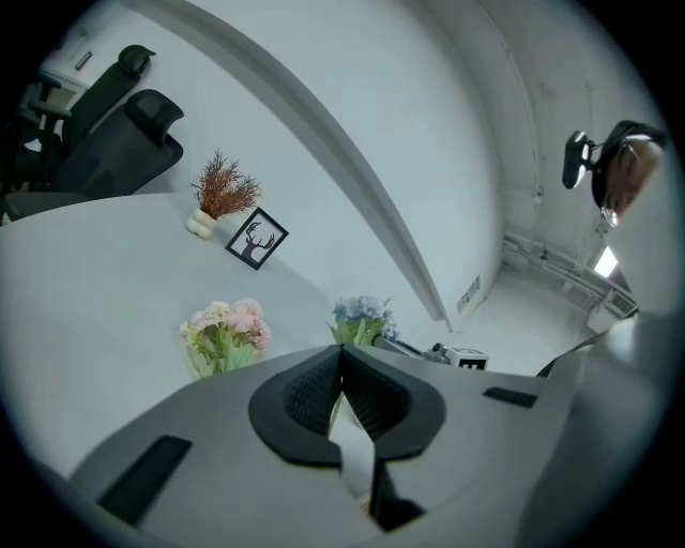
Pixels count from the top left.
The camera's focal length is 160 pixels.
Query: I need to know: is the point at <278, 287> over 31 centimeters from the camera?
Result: Yes
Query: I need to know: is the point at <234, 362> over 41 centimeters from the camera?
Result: No
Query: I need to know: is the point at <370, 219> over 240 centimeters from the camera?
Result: No
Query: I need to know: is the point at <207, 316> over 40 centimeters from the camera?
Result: No
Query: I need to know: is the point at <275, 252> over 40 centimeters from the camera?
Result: Yes
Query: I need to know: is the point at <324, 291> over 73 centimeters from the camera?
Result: Yes
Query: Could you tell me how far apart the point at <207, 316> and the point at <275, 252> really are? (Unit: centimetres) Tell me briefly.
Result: distance from the point at <207, 316> to the point at <275, 252> is roughly 72.9 centimeters
